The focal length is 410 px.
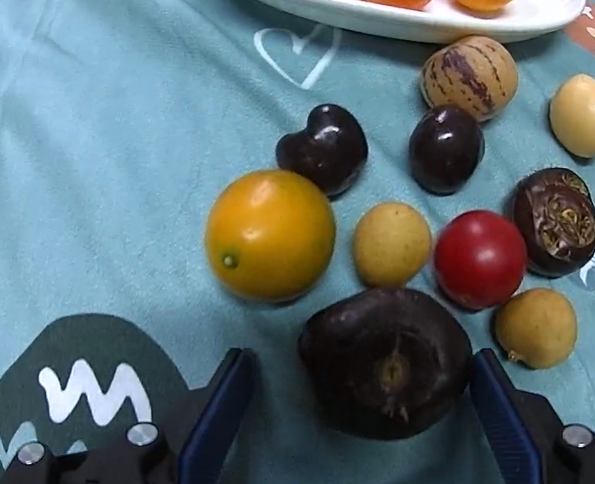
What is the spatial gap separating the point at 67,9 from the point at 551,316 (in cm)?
29.3

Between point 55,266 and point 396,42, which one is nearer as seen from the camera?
point 55,266

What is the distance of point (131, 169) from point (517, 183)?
0.155 m

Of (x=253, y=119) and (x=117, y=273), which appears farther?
(x=253, y=119)

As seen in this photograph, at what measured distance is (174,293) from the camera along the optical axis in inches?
5.11

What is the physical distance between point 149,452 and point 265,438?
4.8 centimetres

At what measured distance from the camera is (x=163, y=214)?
0.141 metres

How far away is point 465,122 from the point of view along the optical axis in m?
0.135

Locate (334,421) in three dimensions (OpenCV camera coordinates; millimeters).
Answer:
(9, 51, 109)

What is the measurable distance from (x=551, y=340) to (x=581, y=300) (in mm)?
41

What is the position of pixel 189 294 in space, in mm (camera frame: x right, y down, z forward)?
(-36, 17, 130)

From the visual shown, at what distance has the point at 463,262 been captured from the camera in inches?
4.55

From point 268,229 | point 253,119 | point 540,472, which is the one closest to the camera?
point 540,472

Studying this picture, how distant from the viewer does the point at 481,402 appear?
0.098 metres

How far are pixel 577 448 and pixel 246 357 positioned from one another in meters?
0.089

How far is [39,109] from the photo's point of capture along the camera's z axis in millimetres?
161

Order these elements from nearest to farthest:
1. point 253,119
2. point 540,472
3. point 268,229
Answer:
1. point 540,472
2. point 268,229
3. point 253,119

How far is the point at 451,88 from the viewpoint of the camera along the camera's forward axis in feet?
0.462

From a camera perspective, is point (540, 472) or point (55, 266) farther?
point (55, 266)

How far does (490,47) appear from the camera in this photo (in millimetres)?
133

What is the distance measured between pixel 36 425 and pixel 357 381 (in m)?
0.108

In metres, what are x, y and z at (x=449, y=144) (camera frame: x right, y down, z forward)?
(0.052, -0.034, 0.133)

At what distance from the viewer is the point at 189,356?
0.399 ft
